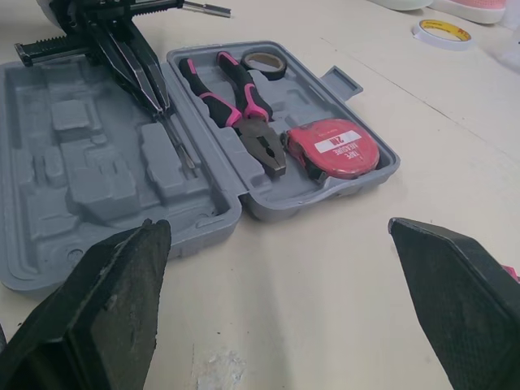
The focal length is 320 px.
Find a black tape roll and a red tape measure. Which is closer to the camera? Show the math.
Black tape roll: pixel (271, 65), depth ≈ 32.6 cm
Red tape measure: pixel (335, 148), depth ≈ 23.5 cm
Depths: 23.5 < 32.6
Answer: red tape measure
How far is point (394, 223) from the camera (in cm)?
9.6
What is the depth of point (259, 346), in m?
0.163
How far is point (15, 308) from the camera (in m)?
0.154
